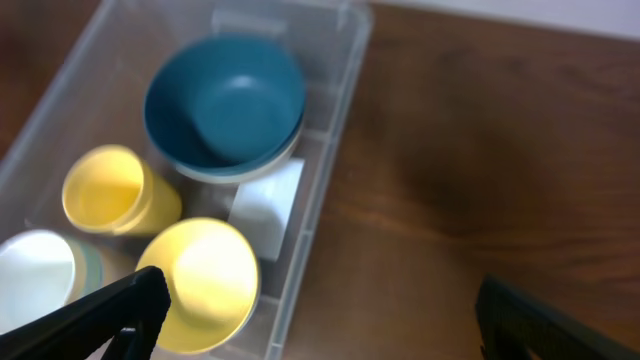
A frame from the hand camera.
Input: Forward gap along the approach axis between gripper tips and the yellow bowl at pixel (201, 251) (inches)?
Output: approximately 8.2 in
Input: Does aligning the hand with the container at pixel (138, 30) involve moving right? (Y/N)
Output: N
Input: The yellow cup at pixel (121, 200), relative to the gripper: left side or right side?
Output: left
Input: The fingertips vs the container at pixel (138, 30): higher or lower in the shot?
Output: lower
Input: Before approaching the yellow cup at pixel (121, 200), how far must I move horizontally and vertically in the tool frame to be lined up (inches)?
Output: left: 7.9 in, down: 3.3 in
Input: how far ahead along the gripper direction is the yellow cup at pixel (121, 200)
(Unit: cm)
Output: approximately 21.5 cm
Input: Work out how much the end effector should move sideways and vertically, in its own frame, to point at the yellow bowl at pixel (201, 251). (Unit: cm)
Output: left: 12.5 cm, down: 14.3 cm
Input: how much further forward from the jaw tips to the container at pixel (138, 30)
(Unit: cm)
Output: approximately 31.8 cm
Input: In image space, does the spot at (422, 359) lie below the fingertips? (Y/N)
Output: Y
